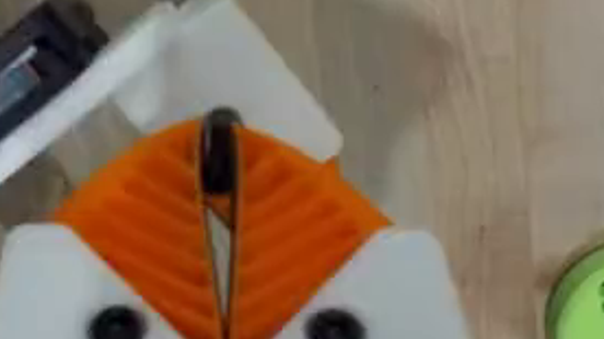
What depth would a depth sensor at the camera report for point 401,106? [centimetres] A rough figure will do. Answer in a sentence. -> Point 401,106 appears at a camera distance of 39 cm.
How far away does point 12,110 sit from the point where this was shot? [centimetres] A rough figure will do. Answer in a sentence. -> The z-distance from the camera to point 12,110 is 18 cm.
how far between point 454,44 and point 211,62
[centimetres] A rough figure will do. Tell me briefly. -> Straight-line distance, point 454,44 to point 211,62: 21 cm.
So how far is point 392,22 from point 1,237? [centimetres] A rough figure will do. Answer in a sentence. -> A string stretched from point 392,22 to point 1,237 would measure 22 cm.
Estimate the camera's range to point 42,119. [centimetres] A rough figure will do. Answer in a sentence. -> The distance from the camera to point 42,119 is 18 cm.
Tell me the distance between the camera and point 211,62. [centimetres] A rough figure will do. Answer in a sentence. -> The picture puts point 211,62 at a depth of 20 cm.
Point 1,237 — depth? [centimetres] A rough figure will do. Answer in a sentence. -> Point 1,237 is at a depth of 40 cm.
